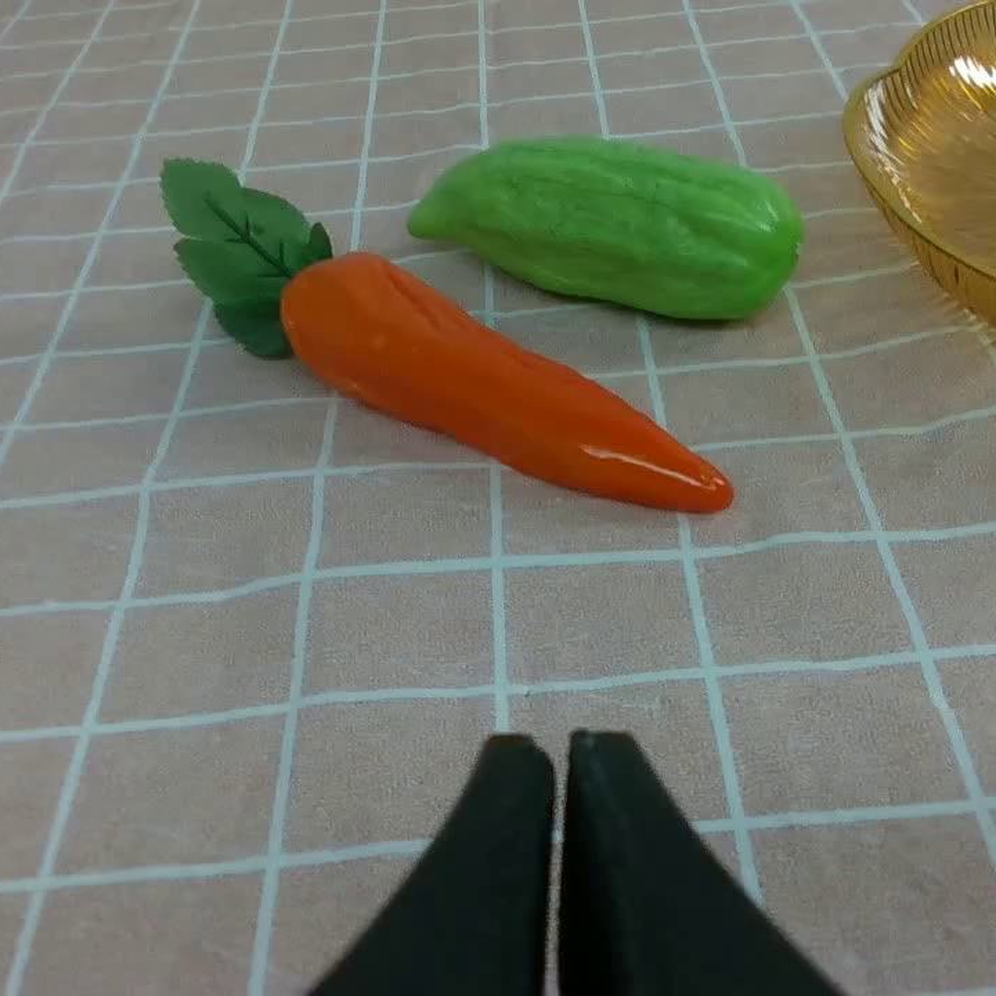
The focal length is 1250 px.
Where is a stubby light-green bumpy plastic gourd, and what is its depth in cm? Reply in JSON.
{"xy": [637, 226], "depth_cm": 35.8}
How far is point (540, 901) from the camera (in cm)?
9.2
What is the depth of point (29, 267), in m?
0.44
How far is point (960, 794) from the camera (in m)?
0.25
